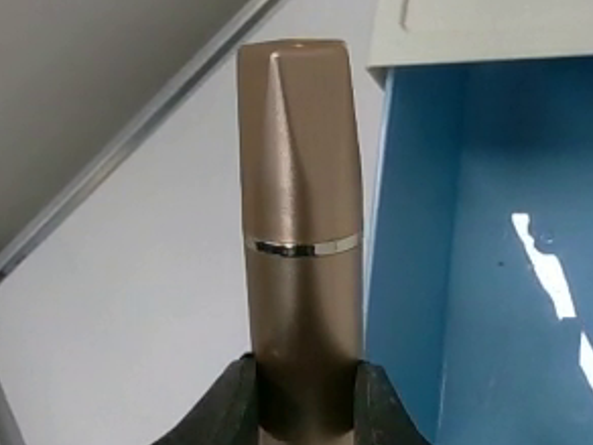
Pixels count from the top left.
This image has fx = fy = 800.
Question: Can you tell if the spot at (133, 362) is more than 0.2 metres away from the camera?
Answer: yep

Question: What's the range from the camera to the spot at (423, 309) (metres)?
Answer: 0.248 metres

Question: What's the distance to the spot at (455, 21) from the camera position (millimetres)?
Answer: 226 millimetres

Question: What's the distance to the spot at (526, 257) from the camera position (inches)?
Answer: 10.2 inches

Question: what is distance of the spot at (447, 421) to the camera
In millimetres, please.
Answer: 255 millimetres

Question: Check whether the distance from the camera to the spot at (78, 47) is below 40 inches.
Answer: yep

